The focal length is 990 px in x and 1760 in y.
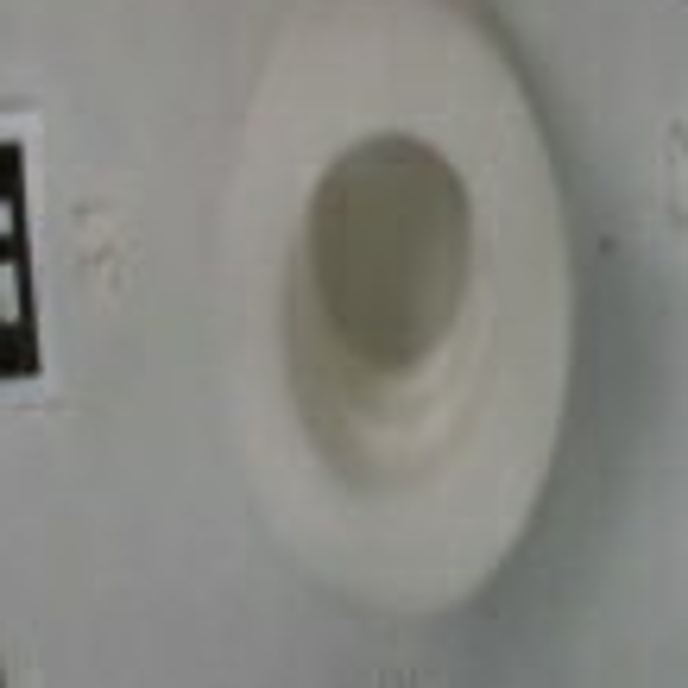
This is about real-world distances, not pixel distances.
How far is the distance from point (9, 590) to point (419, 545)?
0.07 meters

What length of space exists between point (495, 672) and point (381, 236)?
42mm

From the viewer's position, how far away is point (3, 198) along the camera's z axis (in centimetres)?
14.3

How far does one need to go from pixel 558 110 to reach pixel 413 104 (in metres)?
0.03

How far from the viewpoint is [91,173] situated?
0.14m

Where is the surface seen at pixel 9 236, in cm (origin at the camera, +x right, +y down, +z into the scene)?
(-4.8, -0.9, 14.4)

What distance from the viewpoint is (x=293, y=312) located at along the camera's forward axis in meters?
0.12

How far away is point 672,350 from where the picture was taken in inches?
5.62

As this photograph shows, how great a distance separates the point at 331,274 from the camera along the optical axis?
0.469 ft

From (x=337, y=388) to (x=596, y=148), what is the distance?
0.134ft

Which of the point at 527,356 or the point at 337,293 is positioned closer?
the point at 527,356

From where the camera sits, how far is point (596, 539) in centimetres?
14.8

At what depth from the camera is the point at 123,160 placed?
0.466ft

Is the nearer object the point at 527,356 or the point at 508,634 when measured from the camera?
the point at 527,356

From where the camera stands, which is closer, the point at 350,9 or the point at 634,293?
the point at 350,9

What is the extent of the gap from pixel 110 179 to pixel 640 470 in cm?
8.0

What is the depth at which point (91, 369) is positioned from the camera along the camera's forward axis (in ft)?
0.48

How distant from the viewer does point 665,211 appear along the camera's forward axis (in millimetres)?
139

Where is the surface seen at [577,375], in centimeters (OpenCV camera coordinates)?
(3.4, 0.3, 14.4)

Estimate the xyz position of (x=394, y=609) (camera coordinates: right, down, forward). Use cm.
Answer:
(0.6, 1.8, 12.3)

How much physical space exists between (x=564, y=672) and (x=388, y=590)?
42 millimetres
